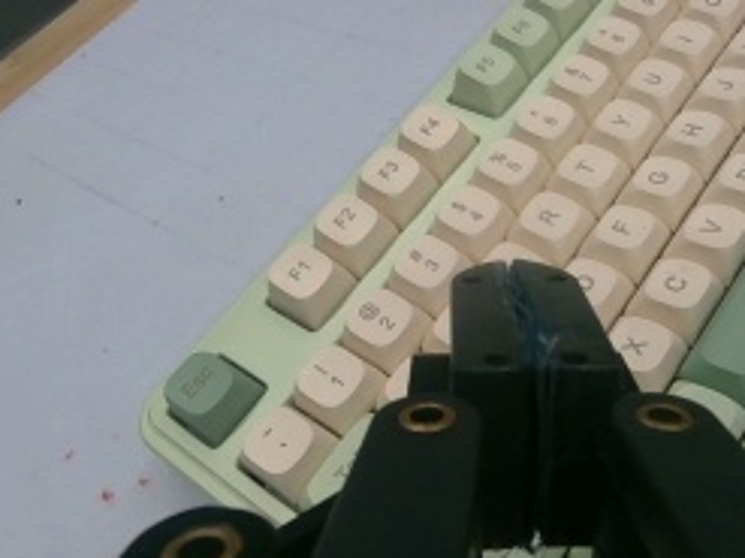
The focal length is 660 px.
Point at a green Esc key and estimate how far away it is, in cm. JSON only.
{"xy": [212, 393], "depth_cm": 15.6}
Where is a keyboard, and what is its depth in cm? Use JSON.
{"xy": [692, 149], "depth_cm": 17.1}
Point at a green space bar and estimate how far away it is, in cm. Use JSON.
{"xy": [734, 363], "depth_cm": 14.0}
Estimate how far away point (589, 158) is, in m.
0.175
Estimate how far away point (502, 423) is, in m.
0.088
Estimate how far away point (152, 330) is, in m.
0.225
